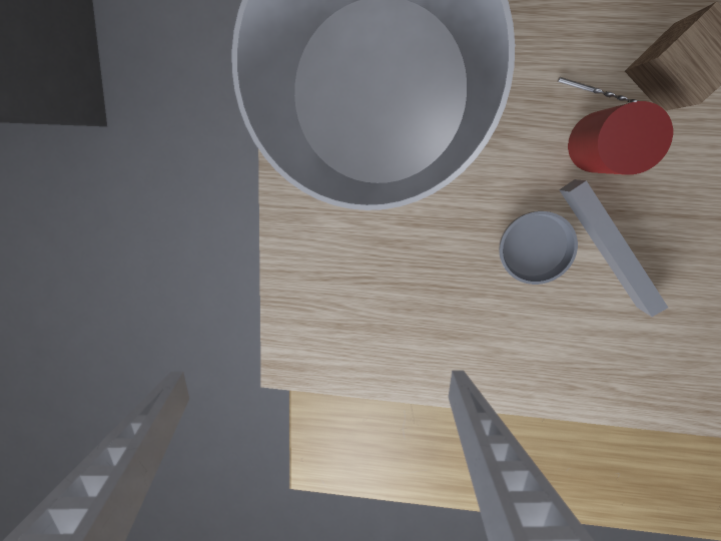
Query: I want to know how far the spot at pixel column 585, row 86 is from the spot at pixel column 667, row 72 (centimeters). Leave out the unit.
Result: 4.4
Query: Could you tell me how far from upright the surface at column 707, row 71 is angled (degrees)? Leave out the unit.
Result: 90
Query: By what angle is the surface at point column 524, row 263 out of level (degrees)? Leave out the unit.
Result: 0
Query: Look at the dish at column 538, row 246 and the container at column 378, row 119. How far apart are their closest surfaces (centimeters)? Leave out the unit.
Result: 6.4
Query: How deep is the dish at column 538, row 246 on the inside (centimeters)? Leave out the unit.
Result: 0.9
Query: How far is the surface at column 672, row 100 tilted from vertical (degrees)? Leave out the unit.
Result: 0
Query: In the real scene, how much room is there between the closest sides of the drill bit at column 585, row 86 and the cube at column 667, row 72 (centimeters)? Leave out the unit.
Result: 0.7
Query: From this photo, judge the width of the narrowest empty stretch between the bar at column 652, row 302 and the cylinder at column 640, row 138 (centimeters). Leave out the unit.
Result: 0.8
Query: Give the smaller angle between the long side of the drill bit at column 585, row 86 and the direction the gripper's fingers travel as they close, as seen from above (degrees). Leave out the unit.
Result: 16
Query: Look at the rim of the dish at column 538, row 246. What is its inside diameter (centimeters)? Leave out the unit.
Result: 4.8
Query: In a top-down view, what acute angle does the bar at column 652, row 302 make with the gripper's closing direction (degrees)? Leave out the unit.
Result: 52
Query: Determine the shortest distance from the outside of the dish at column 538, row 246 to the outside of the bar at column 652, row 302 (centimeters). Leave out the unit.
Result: 0.9
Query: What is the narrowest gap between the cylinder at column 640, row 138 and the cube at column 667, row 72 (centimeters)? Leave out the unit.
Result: 1.8
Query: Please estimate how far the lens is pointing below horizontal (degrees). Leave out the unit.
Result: 74
